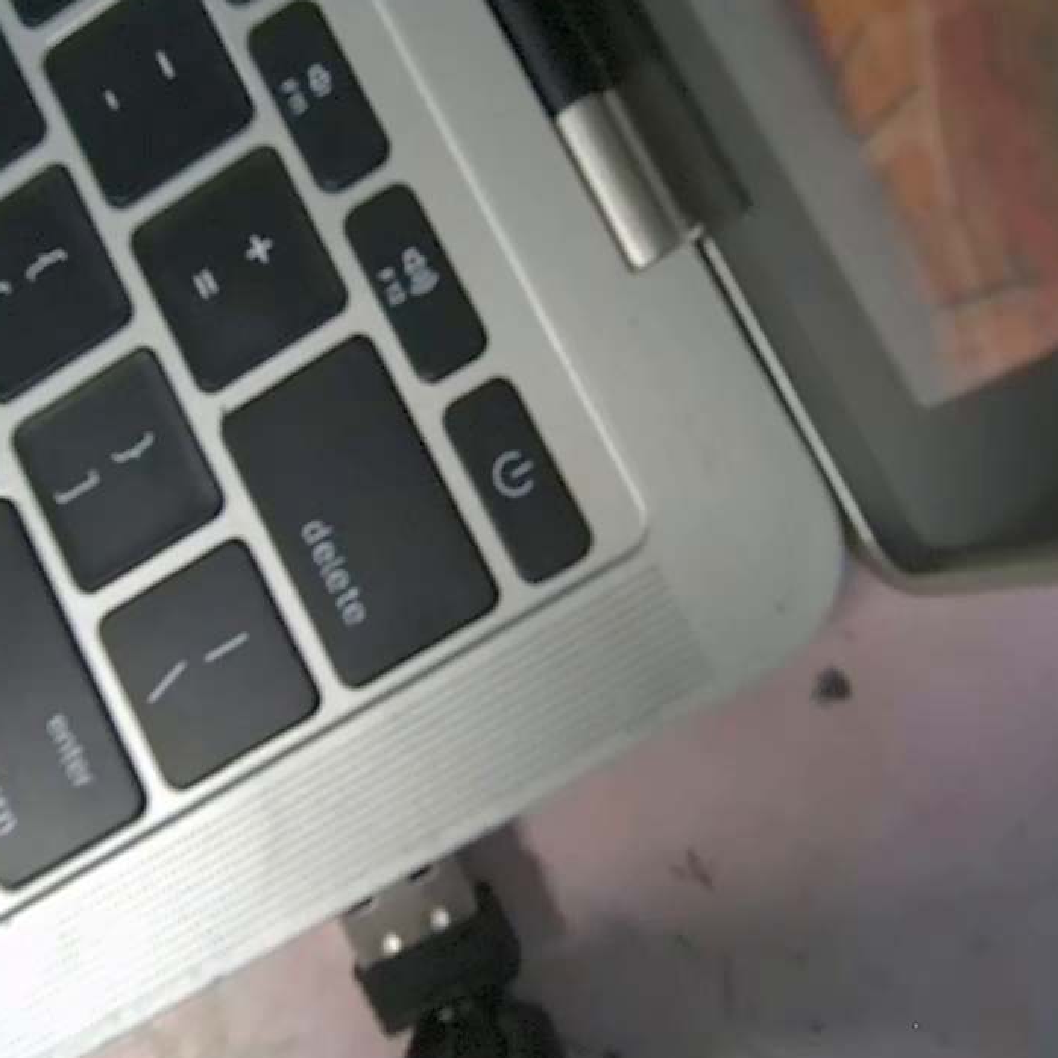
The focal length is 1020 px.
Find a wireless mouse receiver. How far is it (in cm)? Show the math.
Position in the image: (433, 938)
Edges: (354, 977), (499, 909)
Span in the image = sqrt((499 - 354)**2 + (977 - 909)**2) = 160 px
True span ~ 1.5 cm
Distance = focal length * true span / span in the image = 1020 * 1.5 / 160 = 9.6 cm
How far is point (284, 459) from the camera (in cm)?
9.5
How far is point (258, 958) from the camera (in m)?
0.101
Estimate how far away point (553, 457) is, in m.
0.094
